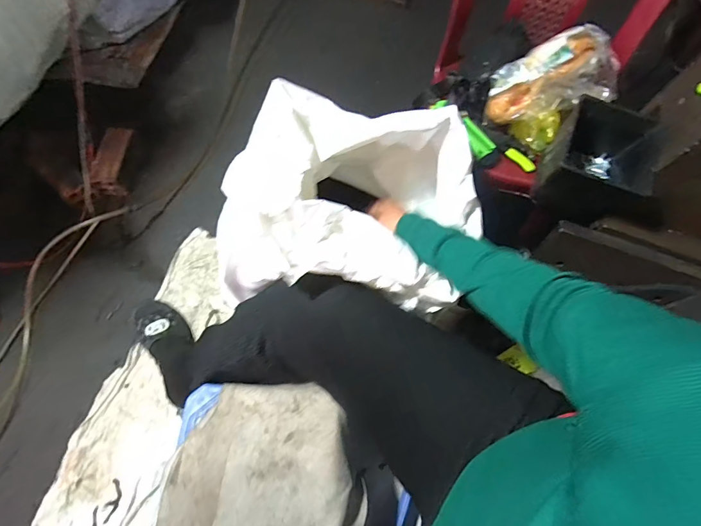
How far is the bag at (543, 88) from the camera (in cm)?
64.1
